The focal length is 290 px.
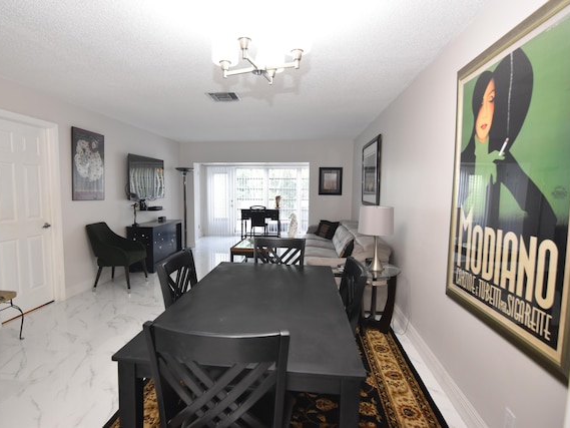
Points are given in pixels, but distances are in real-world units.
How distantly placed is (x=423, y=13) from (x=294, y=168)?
663cm

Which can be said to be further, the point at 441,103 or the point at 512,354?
the point at 441,103

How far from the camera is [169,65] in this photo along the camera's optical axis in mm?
2434

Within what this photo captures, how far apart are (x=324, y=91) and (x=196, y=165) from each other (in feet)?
15.0

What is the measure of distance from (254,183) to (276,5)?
22.6 ft

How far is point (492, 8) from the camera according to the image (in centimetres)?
161

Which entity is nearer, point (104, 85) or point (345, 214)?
point (104, 85)

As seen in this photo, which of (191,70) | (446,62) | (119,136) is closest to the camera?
(446,62)

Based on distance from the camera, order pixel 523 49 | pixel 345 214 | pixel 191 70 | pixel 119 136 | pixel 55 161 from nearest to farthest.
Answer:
pixel 523 49 → pixel 191 70 → pixel 55 161 → pixel 119 136 → pixel 345 214

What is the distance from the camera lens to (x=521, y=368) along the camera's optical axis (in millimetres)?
1334

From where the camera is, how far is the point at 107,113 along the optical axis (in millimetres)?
4001

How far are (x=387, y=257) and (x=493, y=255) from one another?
1.65 meters

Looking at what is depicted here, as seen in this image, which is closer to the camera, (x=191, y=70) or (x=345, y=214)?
(x=191, y=70)

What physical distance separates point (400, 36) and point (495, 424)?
2316 millimetres

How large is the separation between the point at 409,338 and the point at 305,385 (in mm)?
2037

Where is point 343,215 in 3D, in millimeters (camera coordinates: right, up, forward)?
(1257, -23, 6433)

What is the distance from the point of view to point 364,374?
1.01 m

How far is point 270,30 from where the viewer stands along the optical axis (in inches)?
61.5

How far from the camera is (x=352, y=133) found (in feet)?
18.5

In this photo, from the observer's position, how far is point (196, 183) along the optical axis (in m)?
7.03

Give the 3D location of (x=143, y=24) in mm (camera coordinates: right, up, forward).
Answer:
(-897, 1200, 1829)

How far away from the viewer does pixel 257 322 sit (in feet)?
4.57

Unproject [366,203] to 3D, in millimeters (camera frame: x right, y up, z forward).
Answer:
(1302, 161, 4777)
